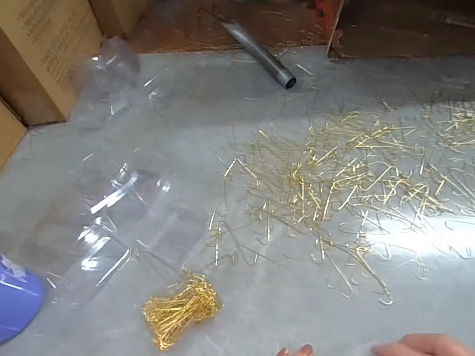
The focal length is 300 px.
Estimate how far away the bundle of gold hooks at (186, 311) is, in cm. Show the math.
Edge pixels: (150, 330), (211, 286)
Physical span ≈ 7.8 cm
Span in pixels = sqrt((211 - 150)^2 + (330 - 286)^2) = 75 px
Distance from the camera = focal length * physical span / span in pixels = 300 * 7.8 / 75 = 31.2 cm
